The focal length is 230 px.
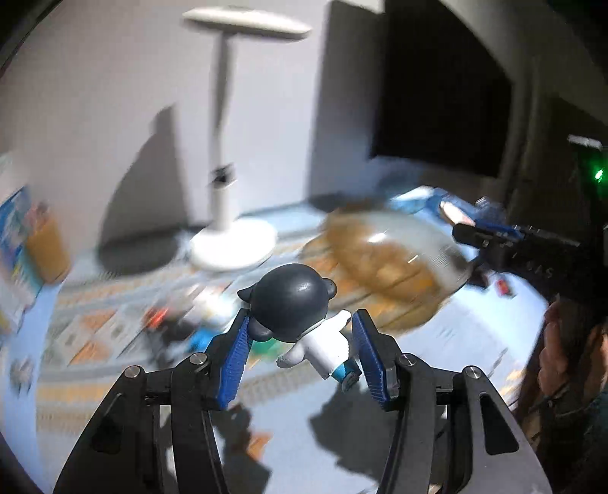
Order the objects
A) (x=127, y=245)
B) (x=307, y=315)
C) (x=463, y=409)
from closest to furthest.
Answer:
(x=463, y=409) < (x=307, y=315) < (x=127, y=245)

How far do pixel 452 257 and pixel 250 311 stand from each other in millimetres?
436

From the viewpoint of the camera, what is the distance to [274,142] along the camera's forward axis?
446mm

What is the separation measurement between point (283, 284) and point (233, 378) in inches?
1.92

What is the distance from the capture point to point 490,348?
28.4cm

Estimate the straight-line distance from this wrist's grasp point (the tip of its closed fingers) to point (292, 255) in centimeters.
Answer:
31.8

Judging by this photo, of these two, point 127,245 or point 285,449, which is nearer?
point 285,449

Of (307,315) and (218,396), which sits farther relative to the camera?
(307,315)

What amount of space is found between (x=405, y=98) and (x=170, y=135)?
483 mm

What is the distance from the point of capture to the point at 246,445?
16.4 centimetres

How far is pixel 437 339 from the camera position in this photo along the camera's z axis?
304mm

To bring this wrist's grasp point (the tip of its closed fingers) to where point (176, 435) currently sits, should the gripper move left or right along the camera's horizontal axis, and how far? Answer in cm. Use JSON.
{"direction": "left", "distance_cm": 3.4}

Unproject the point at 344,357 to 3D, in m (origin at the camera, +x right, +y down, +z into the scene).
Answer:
(0.021, 0.049, 0.102)

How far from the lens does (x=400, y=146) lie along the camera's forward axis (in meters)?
0.45

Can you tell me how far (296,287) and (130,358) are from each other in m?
0.26

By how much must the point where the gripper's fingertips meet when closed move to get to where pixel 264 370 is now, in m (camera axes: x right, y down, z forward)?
(-0.043, 0.100, 0.113)

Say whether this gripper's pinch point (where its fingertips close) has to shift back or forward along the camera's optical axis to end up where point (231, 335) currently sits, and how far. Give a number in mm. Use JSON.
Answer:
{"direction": "back", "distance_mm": 33}

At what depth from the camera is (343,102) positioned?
450mm

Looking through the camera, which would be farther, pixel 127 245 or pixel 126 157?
pixel 127 245

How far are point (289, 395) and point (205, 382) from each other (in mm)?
190

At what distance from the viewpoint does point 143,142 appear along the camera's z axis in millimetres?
324

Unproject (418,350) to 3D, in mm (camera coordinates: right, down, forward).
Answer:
(169, 140, 286)

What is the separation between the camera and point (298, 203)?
1.835 feet

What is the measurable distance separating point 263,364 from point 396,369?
212 millimetres

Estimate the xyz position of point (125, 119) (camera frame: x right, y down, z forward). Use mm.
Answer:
(-318, -243, 279)

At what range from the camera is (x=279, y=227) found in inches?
20.70

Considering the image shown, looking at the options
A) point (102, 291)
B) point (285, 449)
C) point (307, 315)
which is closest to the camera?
point (307, 315)
